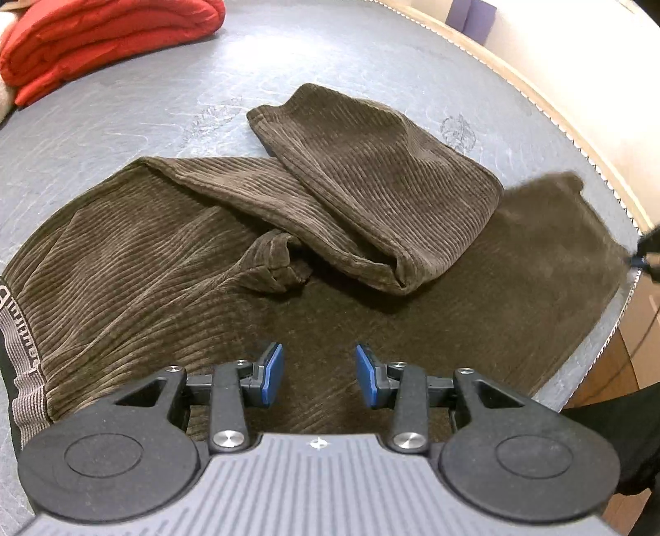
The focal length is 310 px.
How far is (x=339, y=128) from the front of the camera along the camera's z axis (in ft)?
1.17

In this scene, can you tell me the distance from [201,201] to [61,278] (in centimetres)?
17.7

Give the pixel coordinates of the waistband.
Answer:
(18, 351)

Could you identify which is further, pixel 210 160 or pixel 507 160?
pixel 507 160

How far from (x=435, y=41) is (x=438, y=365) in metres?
1.12

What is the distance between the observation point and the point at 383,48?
65.2cm

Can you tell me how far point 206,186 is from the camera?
0.921 ft

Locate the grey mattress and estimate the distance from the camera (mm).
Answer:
[136,107], 389 mm

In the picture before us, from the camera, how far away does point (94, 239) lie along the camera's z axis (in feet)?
0.84

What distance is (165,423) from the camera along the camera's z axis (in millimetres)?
61

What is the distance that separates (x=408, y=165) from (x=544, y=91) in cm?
118.1

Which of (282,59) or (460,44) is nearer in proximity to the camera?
(282,59)

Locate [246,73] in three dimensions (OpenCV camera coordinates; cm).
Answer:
(-14.7, -38.0, 47.5)

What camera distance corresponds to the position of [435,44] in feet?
2.56

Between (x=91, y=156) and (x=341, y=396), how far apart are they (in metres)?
0.45

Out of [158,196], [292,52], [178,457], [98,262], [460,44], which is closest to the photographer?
[178,457]

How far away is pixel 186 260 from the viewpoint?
250mm

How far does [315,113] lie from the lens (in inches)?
14.61

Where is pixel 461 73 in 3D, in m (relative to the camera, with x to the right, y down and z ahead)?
(0.394, -0.582, 0.679)

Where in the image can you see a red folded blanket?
(103, 37)
